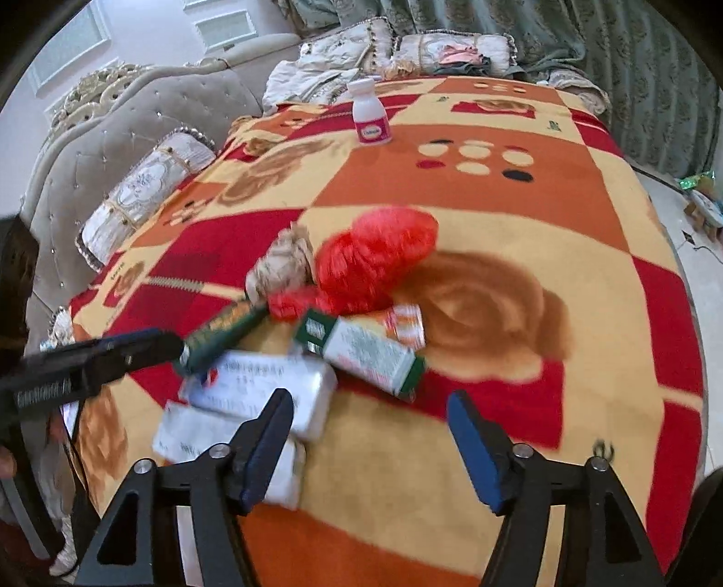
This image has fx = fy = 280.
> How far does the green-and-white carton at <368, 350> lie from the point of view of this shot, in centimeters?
Looks like 14.7 cm.
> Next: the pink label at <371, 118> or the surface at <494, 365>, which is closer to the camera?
The surface at <494, 365> is nearer.
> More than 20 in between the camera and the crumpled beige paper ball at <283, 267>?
nope
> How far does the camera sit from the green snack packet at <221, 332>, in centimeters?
Somewhere near 19.5 cm.
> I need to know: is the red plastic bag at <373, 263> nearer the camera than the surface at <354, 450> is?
nope
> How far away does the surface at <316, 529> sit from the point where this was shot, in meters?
0.114 m or so.
